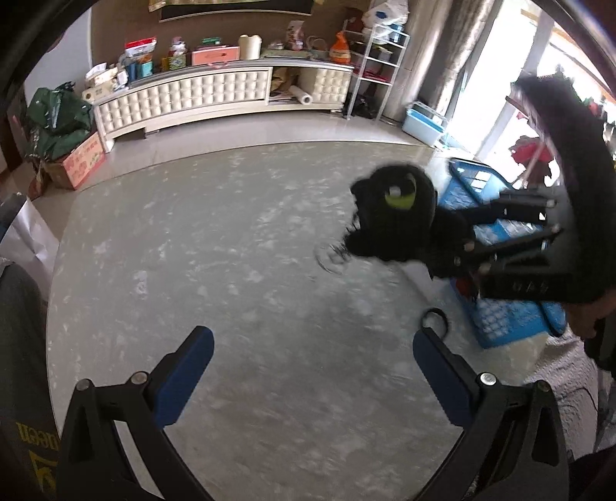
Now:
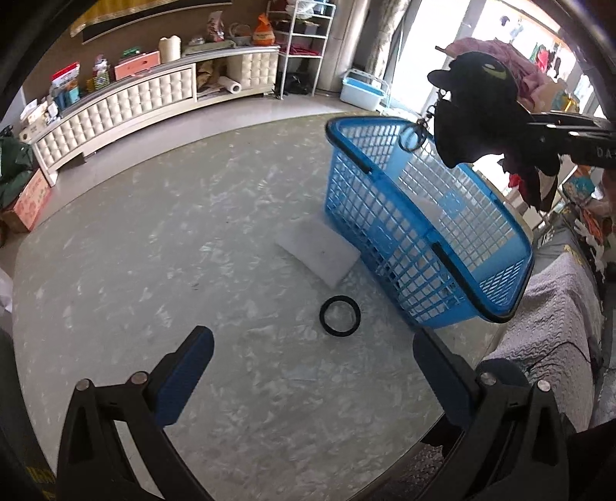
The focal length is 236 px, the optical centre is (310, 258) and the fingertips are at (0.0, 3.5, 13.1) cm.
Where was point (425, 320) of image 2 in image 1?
[493, 339]
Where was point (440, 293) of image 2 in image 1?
[506, 312]
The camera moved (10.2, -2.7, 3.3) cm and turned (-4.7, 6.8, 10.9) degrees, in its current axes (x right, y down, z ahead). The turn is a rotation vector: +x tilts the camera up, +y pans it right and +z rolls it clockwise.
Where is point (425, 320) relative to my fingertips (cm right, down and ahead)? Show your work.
Match in image 1: (493, 339)
Lens distortion: too large to triangulate
Depth ~ 23.5 cm
Right of the camera ~ 12.8 cm
Down from the camera ~ 7.0 cm
From the fingertips = (right, down, depth) - fingertips = (12.8, 7.0, 23.5) - (0.0, 3.5, 13.1) = (12.8, 3.5, 10.4) cm
Would the fingertips close on that exact spot? no
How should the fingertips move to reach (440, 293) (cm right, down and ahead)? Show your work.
Match in image 1: (506, 312)
Lens distortion: too large to triangulate
Depth ~ 19.3 cm
Right of the camera ~ 12.0 cm
Down from the camera ~ 3.3 cm
From the fingertips = (right, down, depth) - fingertips = (12.0, 3.3, 19.3) - (0.0, 3.5, 13.1) = (12.0, -0.2, 6.2) cm
Would the fingertips close on that exact spot? no
